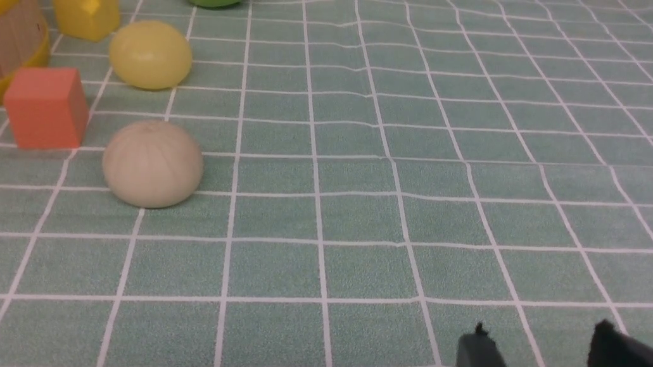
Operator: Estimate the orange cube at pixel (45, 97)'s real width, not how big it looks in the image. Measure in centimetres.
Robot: about 4.7 cm
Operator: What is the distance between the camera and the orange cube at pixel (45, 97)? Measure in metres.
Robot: about 0.329 m
